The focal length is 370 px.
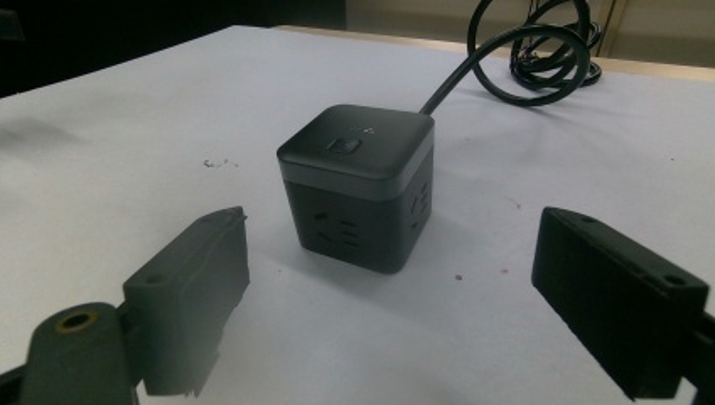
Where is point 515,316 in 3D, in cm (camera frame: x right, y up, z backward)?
(6.6, -4.7, -15.1)

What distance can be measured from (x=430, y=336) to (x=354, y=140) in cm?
8.8

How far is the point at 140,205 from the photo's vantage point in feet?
0.783

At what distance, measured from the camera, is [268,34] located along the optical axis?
55.9 centimetres

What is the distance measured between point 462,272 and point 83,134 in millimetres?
356

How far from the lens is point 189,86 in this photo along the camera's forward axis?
409mm

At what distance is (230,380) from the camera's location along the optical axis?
14.1 centimetres

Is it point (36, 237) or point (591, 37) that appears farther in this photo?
point (591, 37)

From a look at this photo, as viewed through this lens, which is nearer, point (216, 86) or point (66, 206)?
point (66, 206)

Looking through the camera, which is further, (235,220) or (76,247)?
(76,247)

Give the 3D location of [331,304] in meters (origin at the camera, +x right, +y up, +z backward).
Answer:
(-0.011, -0.045, -0.165)

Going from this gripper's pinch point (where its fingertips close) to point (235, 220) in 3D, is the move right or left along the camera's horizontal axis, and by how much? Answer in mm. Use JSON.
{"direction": "left", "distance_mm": 40}

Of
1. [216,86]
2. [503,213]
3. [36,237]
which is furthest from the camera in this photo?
[216,86]

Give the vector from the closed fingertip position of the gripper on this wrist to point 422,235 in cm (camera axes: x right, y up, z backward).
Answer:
(2.6, -0.9, -8.2)

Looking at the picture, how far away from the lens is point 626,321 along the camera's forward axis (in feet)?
0.209

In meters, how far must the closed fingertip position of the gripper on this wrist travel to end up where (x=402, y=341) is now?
0.060

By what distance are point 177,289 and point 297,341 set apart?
9.5 centimetres

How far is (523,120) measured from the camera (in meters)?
0.279

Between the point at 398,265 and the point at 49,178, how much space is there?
0.912ft

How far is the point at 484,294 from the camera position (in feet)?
0.530

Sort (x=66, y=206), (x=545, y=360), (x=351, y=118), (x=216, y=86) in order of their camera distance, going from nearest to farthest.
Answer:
(x=545, y=360), (x=351, y=118), (x=66, y=206), (x=216, y=86)

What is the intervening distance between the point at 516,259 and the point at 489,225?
0.084 ft

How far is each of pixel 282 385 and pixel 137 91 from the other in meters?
0.402

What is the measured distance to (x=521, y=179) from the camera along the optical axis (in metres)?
0.223

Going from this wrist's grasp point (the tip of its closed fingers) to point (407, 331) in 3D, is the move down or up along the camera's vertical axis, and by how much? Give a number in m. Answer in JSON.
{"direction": "down", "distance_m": 0.045}

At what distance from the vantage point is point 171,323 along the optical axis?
6.7cm

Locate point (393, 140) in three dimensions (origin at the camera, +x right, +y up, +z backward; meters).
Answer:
(0.016, 0.027, -0.160)
